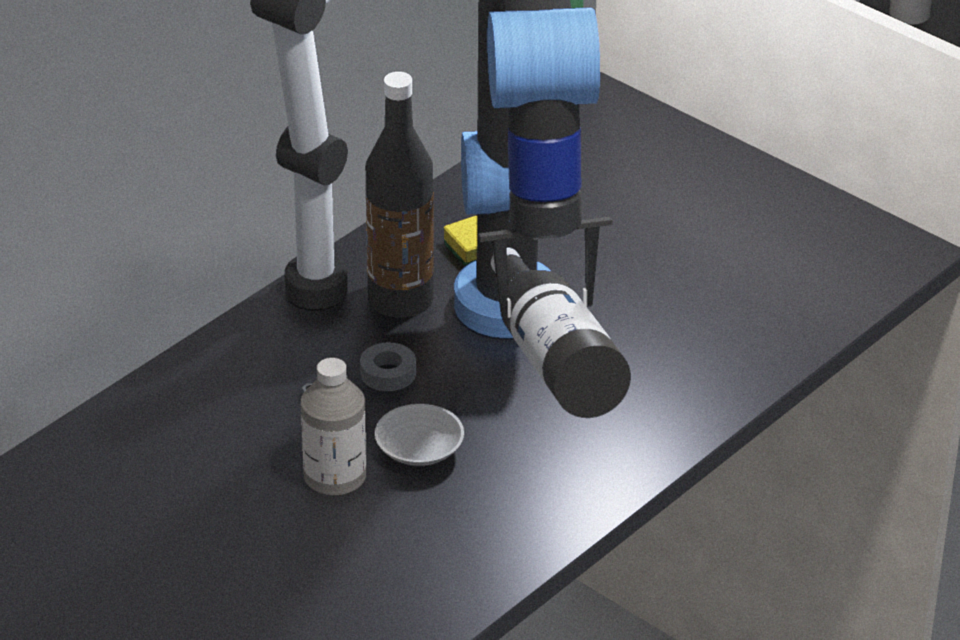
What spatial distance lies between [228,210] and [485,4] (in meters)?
1.987

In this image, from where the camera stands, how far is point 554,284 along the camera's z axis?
9.635 feet

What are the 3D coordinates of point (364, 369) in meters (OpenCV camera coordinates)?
(-0.128, 0.055, 3.305)

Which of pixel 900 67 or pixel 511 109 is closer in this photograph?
pixel 511 109

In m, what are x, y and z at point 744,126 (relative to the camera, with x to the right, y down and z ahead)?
(0.326, -0.239, 3.676)

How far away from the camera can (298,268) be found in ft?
11.198

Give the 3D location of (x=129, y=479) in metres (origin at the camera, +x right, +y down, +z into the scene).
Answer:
(-0.375, 0.171, 3.187)

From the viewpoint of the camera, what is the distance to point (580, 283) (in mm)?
3461

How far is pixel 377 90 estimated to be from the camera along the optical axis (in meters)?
5.366

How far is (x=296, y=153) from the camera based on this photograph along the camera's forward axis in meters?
3.300

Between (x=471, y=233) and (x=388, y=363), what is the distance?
0.761ft

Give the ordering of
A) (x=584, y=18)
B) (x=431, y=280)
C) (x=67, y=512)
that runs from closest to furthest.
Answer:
1. (x=584, y=18)
2. (x=67, y=512)
3. (x=431, y=280)

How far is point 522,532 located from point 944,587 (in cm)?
139.9

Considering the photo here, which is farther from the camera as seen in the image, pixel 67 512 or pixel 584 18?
pixel 67 512

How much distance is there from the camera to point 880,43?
11.336 ft

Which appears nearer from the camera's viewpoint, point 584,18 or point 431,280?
point 584,18

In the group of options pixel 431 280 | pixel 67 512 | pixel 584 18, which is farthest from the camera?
pixel 431 280

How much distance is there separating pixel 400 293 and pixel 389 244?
70 mm

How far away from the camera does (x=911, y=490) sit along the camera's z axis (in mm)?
3781

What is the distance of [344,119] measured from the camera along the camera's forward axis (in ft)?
17.368

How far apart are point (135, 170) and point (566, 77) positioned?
2462 millimetres

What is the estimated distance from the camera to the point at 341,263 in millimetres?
3431

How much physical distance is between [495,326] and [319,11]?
0.432 m
